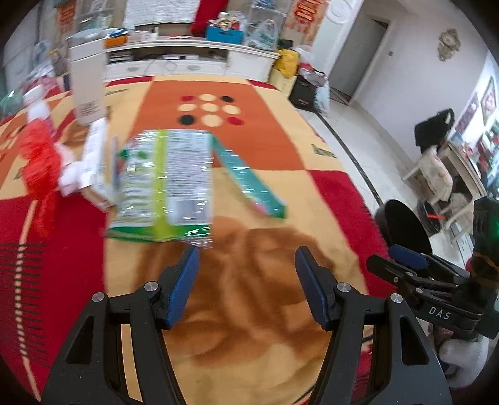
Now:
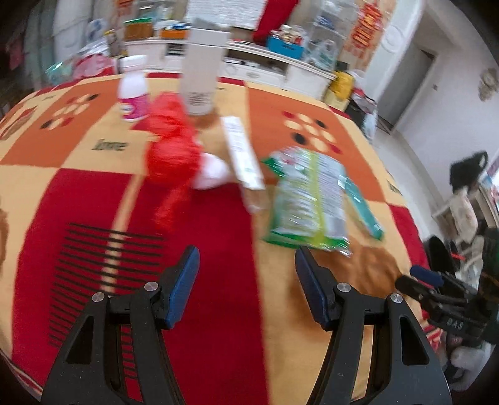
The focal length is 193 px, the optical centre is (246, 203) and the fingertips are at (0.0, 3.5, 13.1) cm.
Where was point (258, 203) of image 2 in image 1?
[101, 199]
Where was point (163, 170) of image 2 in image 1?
[32, 188]
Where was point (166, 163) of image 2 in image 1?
[29, 182]
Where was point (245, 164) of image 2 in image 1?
[88, 164]
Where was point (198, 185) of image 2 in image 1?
[64, 193]
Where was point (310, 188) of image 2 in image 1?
[149, 172]
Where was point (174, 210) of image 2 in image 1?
[45, 220]
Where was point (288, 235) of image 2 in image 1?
[124, 228]
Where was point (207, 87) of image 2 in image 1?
[92, 96]
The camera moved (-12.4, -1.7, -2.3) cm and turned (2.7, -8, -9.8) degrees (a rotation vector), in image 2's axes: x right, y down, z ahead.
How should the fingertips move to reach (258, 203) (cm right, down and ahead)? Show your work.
Match in image 1: (101, 199)
Lens distortion: too large to triangulate
Estimated depth: about 18.1 cm
Right of the camera = (x - centre x) * depth / focal length = (258 - 246) * 18.1 / 193 = 1.1 cm
Down from the camera = (y - centre y) * depth / focal length = (203 - 203) * 18.1 / 193 = 0.0 cm
Offset = (right, down, depth) - fingertips = (1.1, 0.0, 18.1) - (0.0, 3.5, 13.1) = (1.1, -3.5, 5.0) cm
Would the fingertips close on that exact spot? no
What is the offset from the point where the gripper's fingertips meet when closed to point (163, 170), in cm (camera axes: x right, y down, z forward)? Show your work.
Match in image 1: (32, 188)
Lens distortion: too large to triangulate
Estimated depth: about 14.9 cm
Right of the camera: about -7.0 cm
Down from the camera: about -2.8 cm
Offset = (right, down, depth) - fingertips = (-7.0, -2.8, 14.9) - (0.0, 3.5, 13.1) = (-7.0, -6.3, 1.8) cm
Would the fingertips close on that exact spot? no
